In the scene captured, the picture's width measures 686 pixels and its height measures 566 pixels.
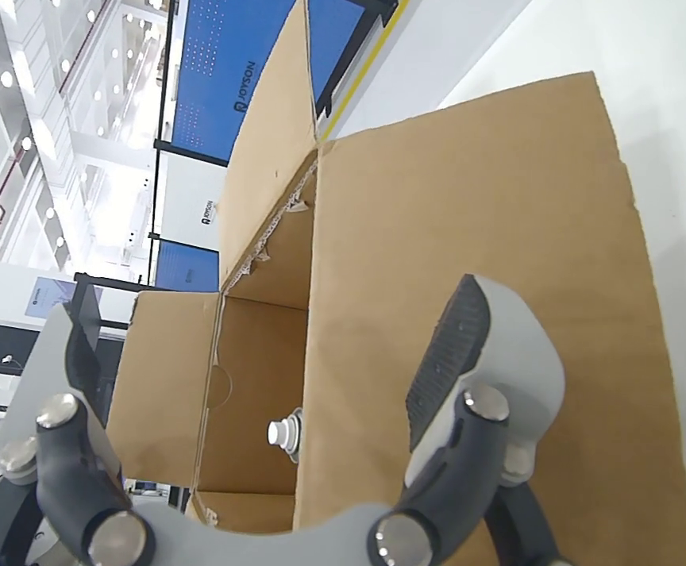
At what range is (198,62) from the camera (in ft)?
7.42

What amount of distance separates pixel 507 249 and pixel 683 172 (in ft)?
0.40

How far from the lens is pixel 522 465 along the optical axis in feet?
0.27

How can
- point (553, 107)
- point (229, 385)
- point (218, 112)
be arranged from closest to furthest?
point (553, 107)
point (229, 385)
point (218, 112)

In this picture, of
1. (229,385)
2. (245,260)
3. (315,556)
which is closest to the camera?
(315,556)

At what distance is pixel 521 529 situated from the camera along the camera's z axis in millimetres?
79

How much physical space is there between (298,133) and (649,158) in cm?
19.8

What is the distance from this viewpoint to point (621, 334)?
5.51 inches

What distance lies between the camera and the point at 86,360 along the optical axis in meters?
0.09

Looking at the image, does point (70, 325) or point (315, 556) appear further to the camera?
point (70, 325)

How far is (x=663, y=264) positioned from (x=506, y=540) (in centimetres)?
18.8

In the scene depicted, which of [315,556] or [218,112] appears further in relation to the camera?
[218,112]

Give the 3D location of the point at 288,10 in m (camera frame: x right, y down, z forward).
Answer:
(-0.307, -1.528, 2.045)

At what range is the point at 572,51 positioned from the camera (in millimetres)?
265

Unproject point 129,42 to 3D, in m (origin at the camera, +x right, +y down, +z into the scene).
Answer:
(-3.519, -3.947, 5.570)

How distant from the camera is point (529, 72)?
296mm

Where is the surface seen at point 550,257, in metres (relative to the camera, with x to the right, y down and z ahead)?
(0.075, -0.008, 0.154)

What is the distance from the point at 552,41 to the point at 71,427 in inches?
13.96

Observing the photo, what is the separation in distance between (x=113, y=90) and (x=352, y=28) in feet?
17.06

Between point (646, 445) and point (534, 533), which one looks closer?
point (534, 533)

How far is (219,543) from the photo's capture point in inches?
2.24

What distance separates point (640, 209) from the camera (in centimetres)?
22.1

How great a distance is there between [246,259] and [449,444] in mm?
326
